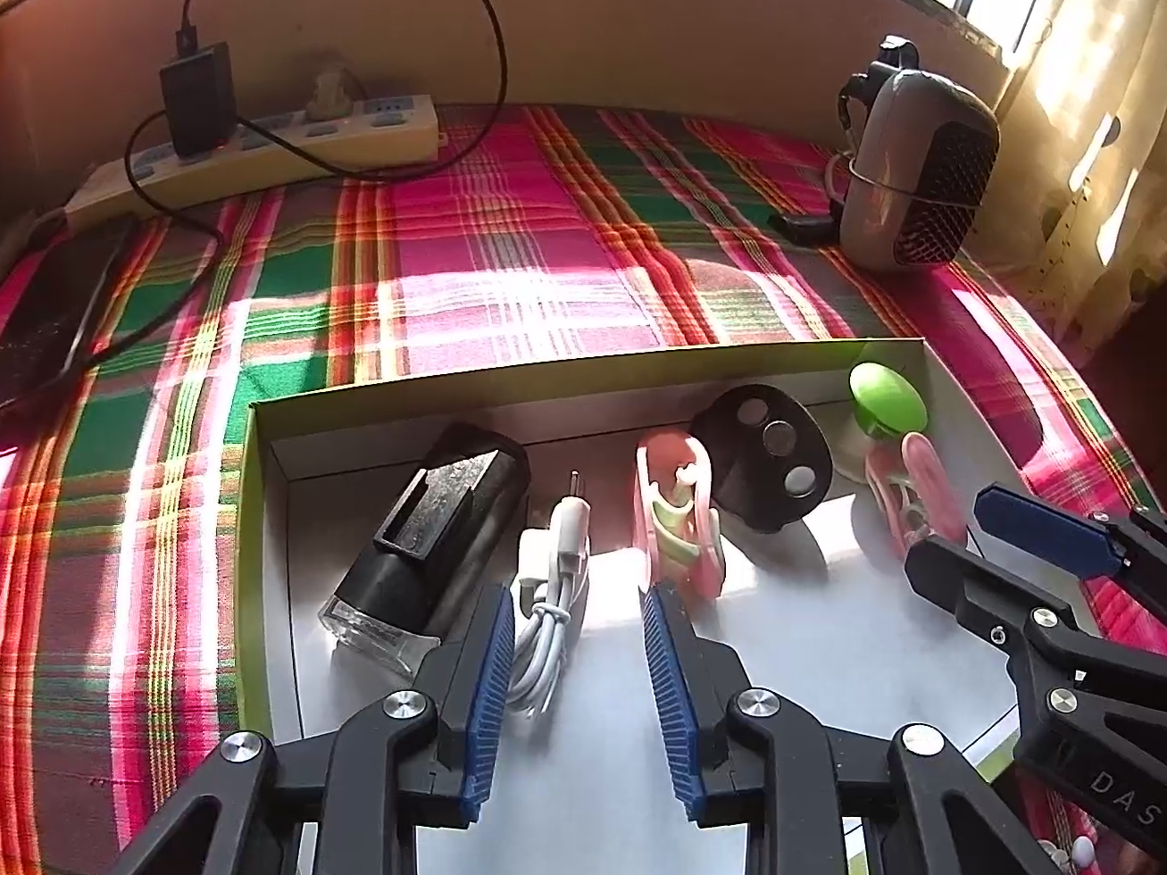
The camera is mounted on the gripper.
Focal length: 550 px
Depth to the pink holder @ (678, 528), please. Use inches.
6
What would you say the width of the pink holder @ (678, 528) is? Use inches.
1
